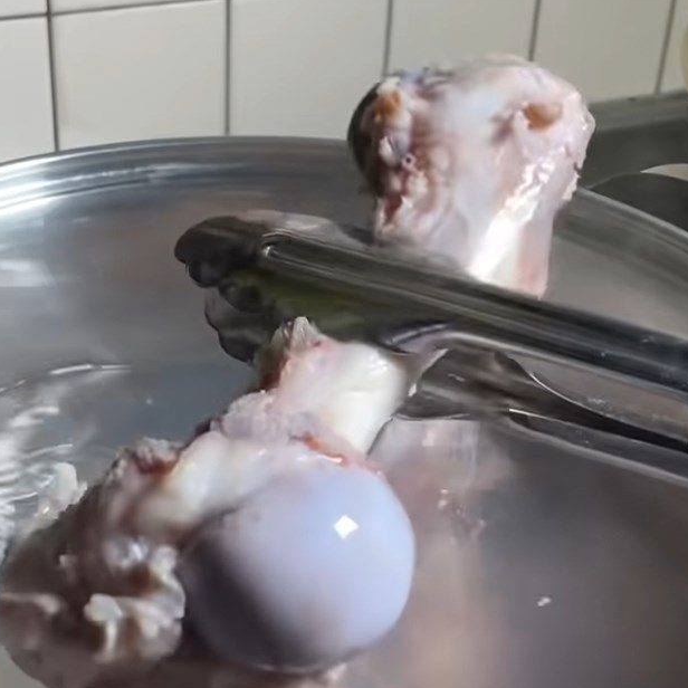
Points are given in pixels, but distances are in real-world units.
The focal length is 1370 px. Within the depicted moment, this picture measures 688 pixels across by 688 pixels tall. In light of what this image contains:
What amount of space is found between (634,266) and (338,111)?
0.92 feet

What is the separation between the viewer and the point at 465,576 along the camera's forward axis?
1.61 ft

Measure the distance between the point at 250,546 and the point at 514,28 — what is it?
1.85 feet

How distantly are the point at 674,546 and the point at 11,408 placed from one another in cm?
27

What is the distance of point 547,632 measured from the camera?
1.58 feet

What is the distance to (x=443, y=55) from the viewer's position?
0.82 metres

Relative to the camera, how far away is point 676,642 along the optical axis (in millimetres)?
486

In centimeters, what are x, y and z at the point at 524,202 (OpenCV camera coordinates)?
(7, -5, 51)

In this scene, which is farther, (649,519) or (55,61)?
(55,61)

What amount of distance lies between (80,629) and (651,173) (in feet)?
1.25

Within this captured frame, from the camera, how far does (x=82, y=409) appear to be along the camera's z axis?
56 centimetres

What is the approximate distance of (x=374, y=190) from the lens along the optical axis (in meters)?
0.50

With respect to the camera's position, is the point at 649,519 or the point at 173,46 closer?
the point at 649,519

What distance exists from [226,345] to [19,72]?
0.26 m

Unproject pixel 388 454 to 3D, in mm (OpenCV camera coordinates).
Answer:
(16, 40, 502)

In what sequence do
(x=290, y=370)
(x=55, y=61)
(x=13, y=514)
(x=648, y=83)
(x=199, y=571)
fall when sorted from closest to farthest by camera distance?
(x=199, y=571)
(x=290, y=370)
(x=13, y=514)
(x=55, y=61)
(x=648, y=83)

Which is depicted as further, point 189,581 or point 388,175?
point 388,175

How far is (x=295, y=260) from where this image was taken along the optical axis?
472 millimetres

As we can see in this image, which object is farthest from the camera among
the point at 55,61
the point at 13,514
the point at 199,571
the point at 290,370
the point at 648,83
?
the point at 648,83

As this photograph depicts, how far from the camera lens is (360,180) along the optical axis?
1.75 ft

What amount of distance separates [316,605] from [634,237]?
295mm

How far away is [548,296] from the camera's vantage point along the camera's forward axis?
20.9 inches

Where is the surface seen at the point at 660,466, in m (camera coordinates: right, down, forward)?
(0.11, 0.04, 0.49)
